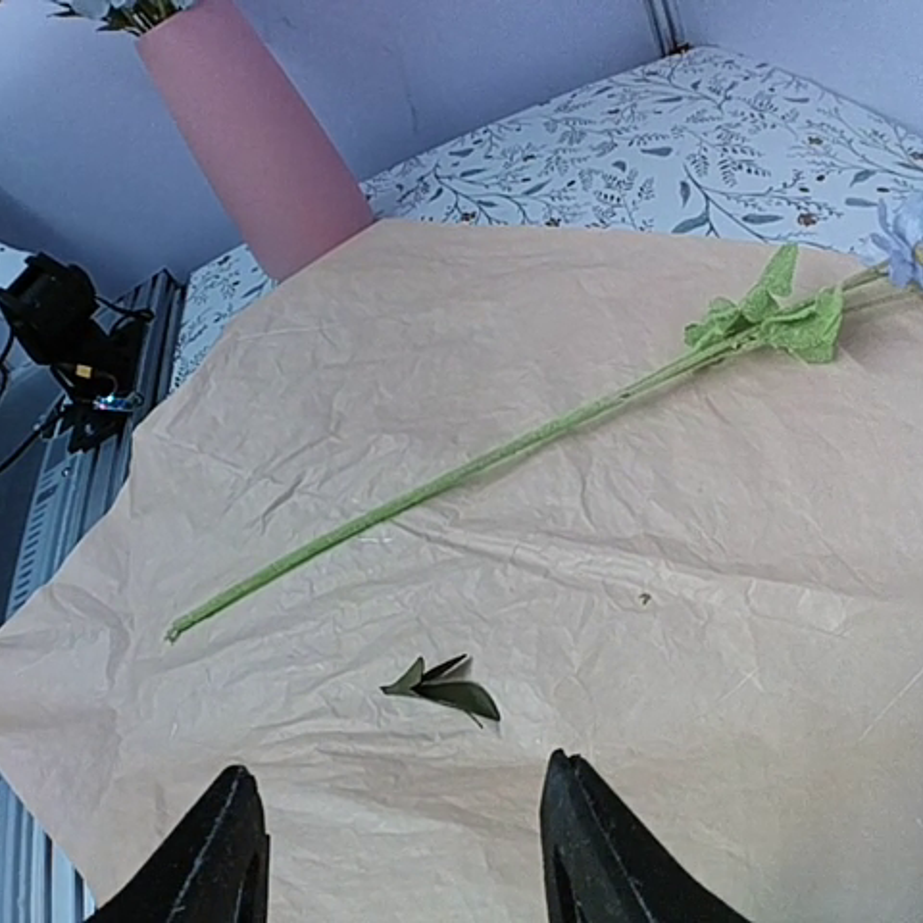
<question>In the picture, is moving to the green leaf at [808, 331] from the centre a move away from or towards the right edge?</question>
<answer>towards</answer>
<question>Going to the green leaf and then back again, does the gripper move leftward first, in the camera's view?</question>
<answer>no</answer>
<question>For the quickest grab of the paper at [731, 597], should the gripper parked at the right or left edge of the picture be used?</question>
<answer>right</answer>
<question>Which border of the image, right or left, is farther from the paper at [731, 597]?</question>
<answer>left</answer>
